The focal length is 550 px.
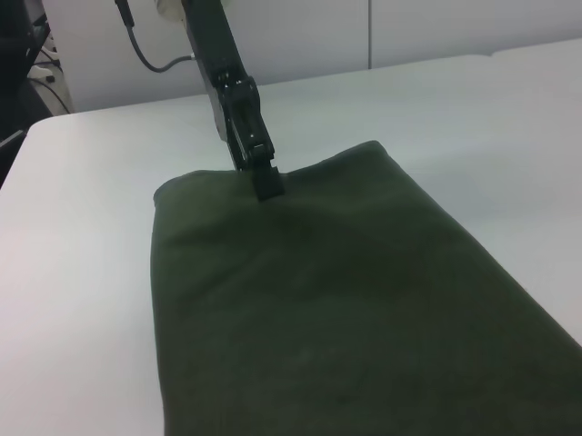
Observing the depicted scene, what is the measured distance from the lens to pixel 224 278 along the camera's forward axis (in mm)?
357

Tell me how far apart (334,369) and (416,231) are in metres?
0.141

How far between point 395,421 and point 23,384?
20.1cm

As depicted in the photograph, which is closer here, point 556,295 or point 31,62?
point 556,295

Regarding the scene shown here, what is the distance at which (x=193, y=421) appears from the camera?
261 mm

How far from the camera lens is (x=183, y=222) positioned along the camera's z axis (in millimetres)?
407

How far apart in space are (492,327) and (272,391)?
127mm

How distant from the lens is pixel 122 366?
12.18 inches

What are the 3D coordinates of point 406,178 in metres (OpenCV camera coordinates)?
(0.090, -0.034, 0.449)

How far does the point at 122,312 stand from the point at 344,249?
15.0 centimetres

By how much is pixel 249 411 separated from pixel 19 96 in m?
1.438

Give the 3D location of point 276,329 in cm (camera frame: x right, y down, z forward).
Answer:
(-1.1, 6.3, 31.5)

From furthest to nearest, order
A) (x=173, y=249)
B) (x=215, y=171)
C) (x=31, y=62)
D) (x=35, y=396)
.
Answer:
(x=31, y=62) → (x=215, y=171) → (x=173, y=249) → (x=35, y=396)

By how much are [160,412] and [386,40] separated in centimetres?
61.9

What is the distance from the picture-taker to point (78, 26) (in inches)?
26.55

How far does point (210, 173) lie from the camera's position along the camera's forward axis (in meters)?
0.474

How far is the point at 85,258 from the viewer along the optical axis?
0.405 metres

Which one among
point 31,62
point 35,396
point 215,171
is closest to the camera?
point 35,396

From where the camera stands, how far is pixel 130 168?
53.1cm

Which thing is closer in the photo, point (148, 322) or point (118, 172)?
point (148, 322)

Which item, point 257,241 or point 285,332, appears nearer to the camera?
point 285,332

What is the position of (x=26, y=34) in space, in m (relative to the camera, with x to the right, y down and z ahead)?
(-0.625, -0.429, 1.290)

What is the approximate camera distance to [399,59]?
77.5 cm
